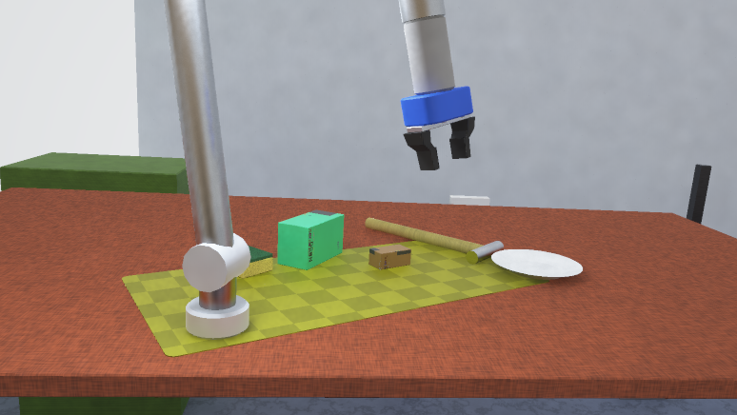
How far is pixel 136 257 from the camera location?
1066 millimetres

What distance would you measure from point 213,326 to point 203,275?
0.222 feet

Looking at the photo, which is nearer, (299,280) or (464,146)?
(464,146)

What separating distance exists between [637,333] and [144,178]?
1.652m

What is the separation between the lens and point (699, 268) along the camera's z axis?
46.53 inches

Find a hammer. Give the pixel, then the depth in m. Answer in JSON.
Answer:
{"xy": [439, 241], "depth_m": 1.219}

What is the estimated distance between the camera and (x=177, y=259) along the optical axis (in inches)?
42.03

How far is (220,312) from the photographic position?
0.755 metres

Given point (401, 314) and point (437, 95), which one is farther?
point (401, 314)

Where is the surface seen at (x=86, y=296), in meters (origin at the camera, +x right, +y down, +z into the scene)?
(-0.419, 0.132, 0.878)

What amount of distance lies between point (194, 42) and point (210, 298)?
1.046 ft

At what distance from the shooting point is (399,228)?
1284mm

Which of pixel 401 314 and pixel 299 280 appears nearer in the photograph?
pixel 401 314

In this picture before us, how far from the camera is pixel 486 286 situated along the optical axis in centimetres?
100.5

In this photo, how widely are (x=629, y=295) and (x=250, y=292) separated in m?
0.644

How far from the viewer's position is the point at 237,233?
125.6 centimetres

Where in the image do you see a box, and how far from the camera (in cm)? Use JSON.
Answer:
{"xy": [389, 256], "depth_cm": 107.0}

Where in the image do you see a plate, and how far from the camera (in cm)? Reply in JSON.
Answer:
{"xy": [536, 264], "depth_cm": 113.6}

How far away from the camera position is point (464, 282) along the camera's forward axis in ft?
3.356

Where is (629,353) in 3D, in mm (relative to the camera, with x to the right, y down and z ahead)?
(353, 197, 779)
